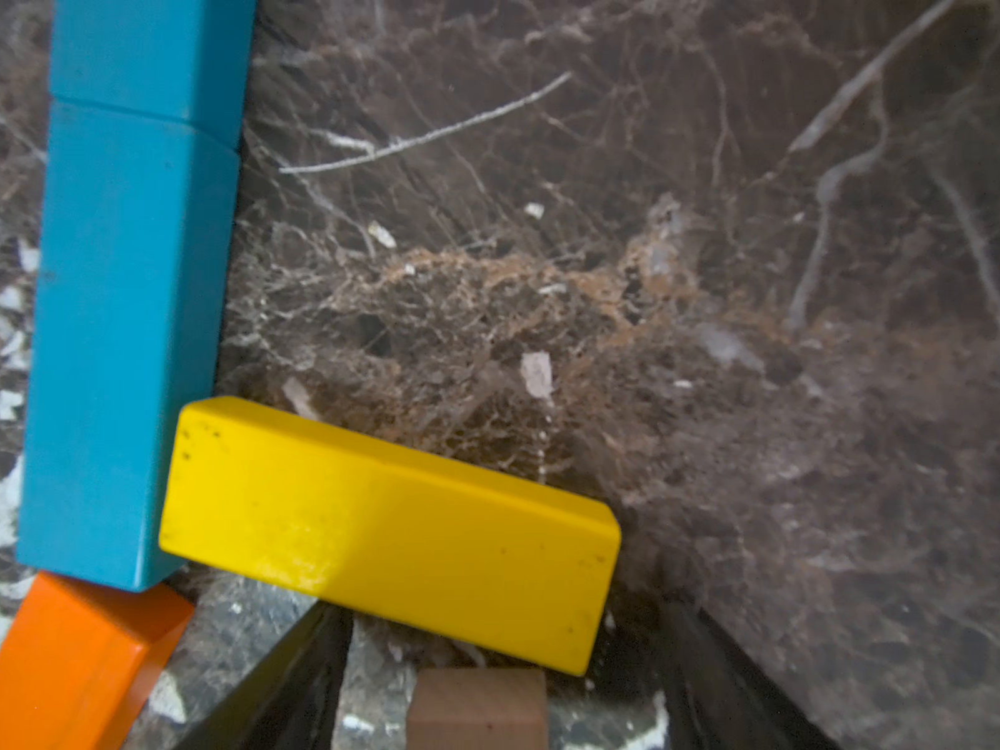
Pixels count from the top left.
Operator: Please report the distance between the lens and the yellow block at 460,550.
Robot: 8.1 cm
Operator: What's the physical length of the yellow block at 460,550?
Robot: 8.8 cm
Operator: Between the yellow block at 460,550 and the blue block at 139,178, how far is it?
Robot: 9.0 cm
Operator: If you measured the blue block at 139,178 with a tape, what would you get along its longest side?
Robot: 8.8 cm
